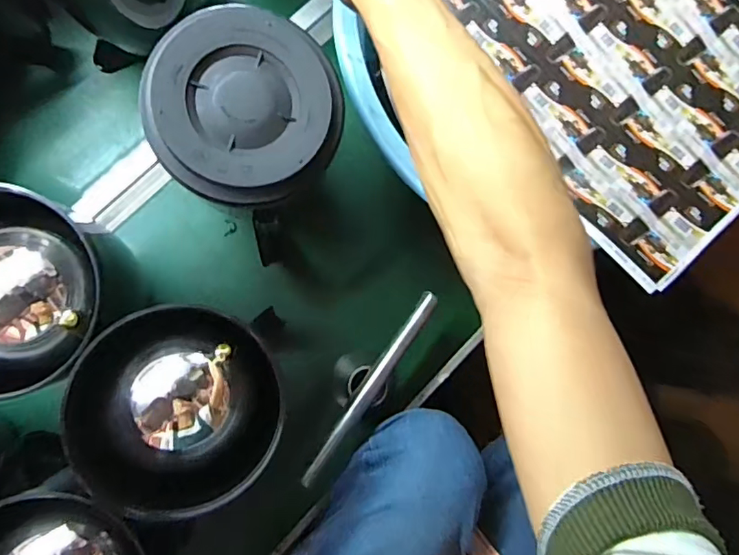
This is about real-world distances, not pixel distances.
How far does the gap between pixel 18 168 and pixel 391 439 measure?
435 mm

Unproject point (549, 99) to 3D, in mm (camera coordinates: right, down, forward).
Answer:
(161, -160, 476)

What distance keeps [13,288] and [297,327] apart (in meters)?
0.25

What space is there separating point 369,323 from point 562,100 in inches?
10.84

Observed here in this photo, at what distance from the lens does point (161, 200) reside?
0.51m

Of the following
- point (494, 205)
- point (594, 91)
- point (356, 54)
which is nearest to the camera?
point (494, 205)

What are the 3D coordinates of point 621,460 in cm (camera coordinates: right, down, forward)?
(10.1, 7.3, 21.1)

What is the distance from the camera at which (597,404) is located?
225 millimetres

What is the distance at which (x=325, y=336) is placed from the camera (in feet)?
1.75

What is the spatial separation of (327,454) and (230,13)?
35.1 centimetres

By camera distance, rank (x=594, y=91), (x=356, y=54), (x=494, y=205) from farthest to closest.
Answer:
(x=594, y=91) → (x=356, y=54) → (x=494, y=205)

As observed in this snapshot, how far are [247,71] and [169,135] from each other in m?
0.06

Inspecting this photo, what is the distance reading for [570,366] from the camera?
0.23 m

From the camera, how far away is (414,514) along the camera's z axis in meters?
0.42

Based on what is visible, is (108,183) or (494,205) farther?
(108,183)

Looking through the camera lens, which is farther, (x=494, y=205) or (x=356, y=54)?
(x=356, y=54)

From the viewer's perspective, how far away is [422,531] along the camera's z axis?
16.48 inches

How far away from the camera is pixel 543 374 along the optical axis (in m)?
0.24

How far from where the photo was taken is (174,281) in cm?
50.4

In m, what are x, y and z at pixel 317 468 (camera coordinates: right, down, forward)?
(-0.045, 0.167, 0.463)

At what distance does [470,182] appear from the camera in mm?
291

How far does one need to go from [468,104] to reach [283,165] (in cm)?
12.0

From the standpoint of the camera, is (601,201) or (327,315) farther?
(327,315)
